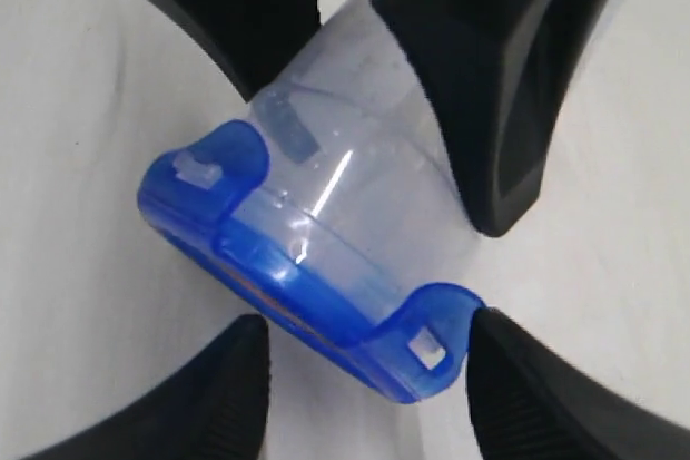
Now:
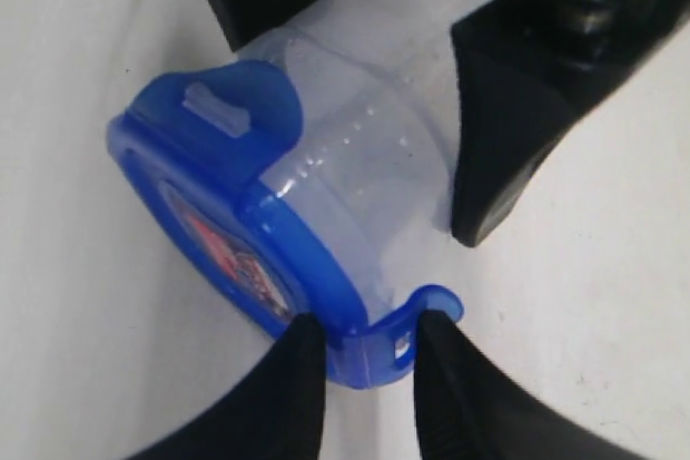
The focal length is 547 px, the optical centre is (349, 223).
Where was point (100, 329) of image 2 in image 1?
[35, 356]
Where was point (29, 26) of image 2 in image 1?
out of view
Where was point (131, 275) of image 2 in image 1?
[62, 306]
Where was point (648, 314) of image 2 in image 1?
[537, 282]
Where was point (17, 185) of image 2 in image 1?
out of view
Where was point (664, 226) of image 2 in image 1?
[541, 208]
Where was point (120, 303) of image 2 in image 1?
[53, 331]
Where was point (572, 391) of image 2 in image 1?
hidden
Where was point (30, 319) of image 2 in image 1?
out of view
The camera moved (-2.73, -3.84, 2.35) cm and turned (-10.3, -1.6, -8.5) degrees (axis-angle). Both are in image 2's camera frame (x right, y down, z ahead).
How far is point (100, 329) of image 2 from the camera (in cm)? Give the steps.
Same point in image 1: (35, 356)
Lens distortion: small
With the camera's turn undone = (35, 356) rotated by (10.3, 1.6, 8.5) degrees = (52, 210)
Parallax in y = 210 - 329 = -119 px
Pixels from centre = 210 - 223 = -13 px
Depth = (focal length * move down - pixels from centre * move ahead) / parallax = (547 * (-3.84) - (-13) * 2.35) / (-119) = (-2100.48 - (-30.55)) / (-119) = -2069.93 / (-119) = 17.4 cm
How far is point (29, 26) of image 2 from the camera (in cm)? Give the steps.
Same point in image 1: out of view, so can't triangulate
Depth: about 19.6 cm
